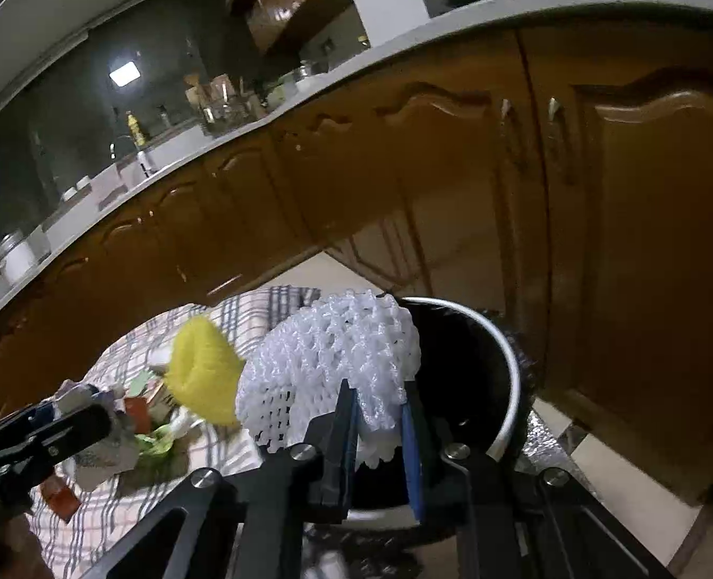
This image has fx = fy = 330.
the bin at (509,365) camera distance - 0.2 m
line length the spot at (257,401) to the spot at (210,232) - 1.5 m
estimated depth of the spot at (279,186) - 1.5 m
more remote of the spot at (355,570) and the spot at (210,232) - the spot at (210,232)
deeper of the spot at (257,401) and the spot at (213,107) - the spot at (213,107)
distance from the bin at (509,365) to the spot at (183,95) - 2.3 m
